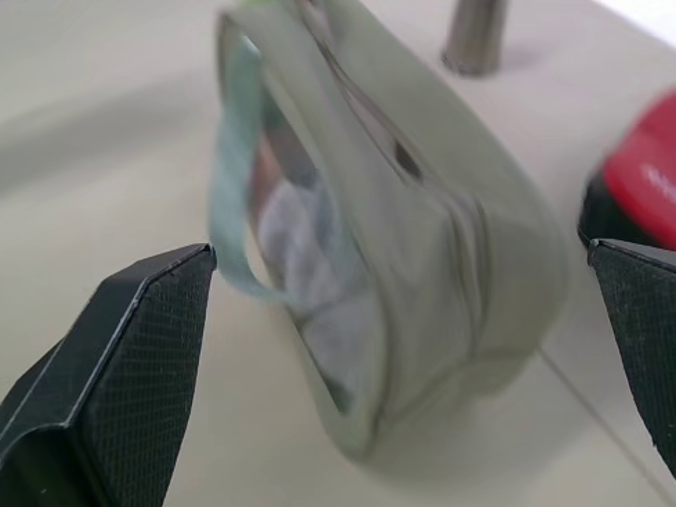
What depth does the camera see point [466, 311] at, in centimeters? 21.5
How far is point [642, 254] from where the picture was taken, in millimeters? 90
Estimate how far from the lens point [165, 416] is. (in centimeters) 7.7
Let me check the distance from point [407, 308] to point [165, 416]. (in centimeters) 13.6
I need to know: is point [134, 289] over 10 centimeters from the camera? No.
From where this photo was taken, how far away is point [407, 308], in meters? 0.203
